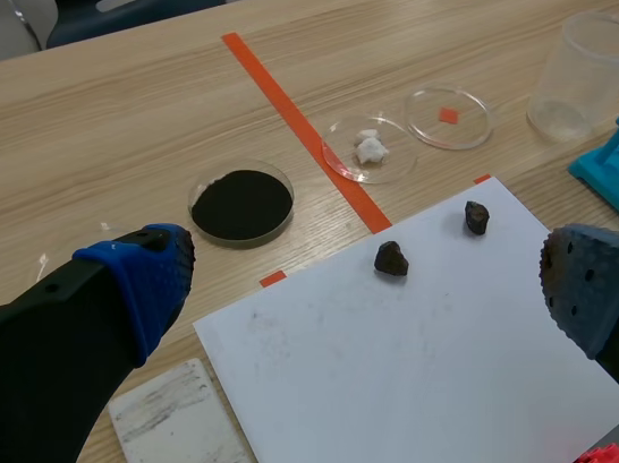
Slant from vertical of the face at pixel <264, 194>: 88°
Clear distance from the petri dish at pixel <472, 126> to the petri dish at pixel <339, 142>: 1.1cm
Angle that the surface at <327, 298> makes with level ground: 0°
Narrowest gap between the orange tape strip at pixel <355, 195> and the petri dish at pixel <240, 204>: 3.4cm
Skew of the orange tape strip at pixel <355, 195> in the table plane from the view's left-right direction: 61°
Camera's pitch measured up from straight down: 35°
